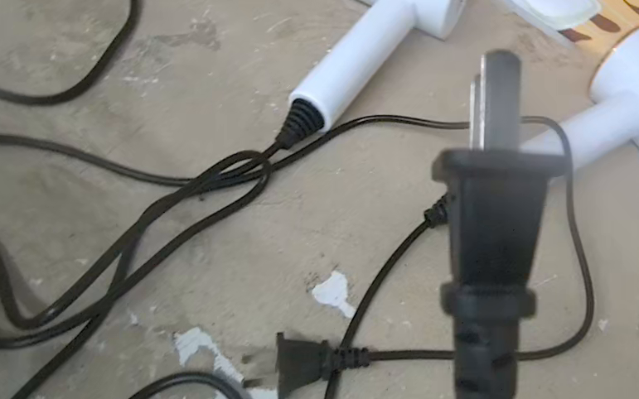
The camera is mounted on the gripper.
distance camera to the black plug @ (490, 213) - 7.7 cm
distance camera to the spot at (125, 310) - 32.1 cm
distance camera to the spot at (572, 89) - 44.8 cm
